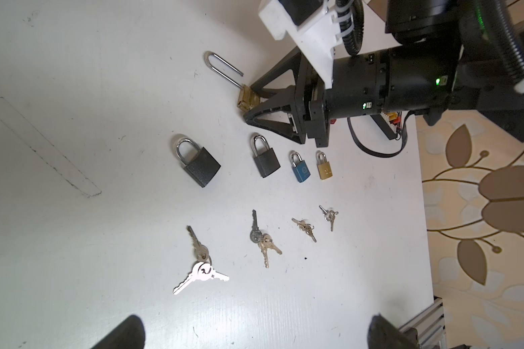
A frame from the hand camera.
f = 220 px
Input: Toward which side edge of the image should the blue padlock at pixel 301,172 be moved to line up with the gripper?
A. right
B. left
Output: B. left
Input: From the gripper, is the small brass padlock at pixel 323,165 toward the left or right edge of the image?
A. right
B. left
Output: A. right
